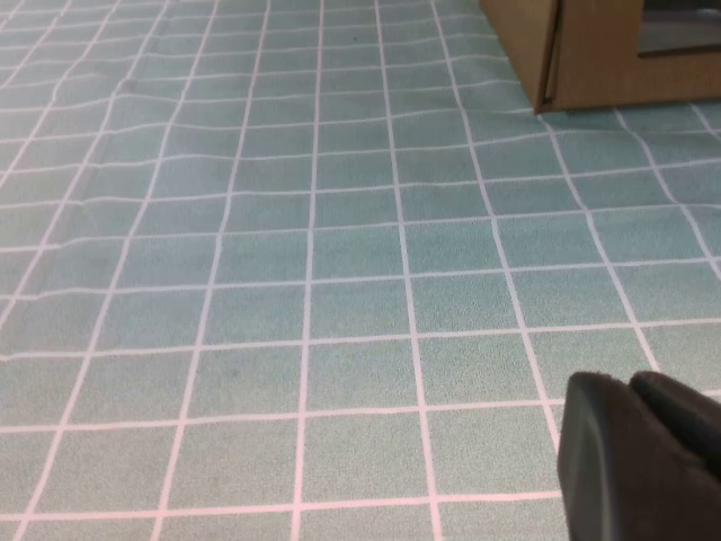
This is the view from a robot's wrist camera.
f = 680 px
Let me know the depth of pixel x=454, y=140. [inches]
Maybe 16.2 in.
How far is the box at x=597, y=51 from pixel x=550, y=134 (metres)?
It's about 0.051 m.
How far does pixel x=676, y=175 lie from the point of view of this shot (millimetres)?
368 mm, roughly.
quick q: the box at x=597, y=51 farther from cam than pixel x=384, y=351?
Yes.
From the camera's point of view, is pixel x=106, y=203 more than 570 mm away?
No.
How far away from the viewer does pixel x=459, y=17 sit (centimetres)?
Estimated at 55.0 cm.
